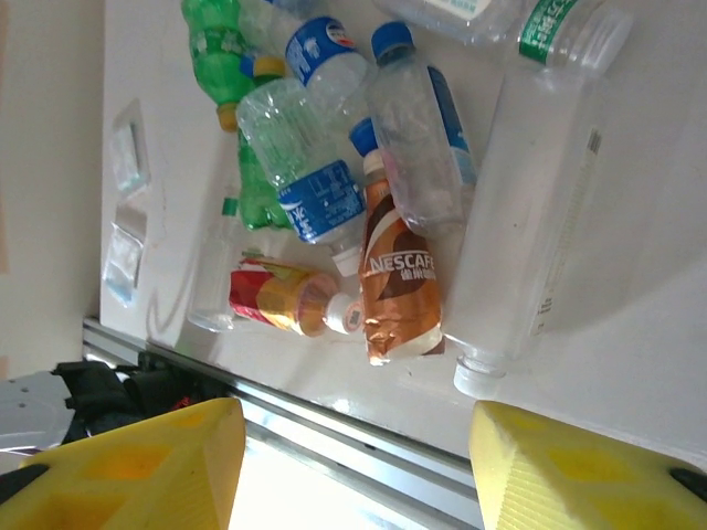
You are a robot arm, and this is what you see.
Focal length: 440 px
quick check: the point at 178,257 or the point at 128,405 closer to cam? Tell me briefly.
The point at 128,405 is the nearer one.
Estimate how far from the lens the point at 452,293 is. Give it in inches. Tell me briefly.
The point at 452,293 sits about 11.1 inches away.
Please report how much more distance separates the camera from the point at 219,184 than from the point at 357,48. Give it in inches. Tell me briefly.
5.1 inches, approximately.
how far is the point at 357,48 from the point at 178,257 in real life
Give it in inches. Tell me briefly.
Estimated: 13.9 inches.
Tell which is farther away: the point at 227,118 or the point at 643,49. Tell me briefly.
The more distant is the point at 227,118.
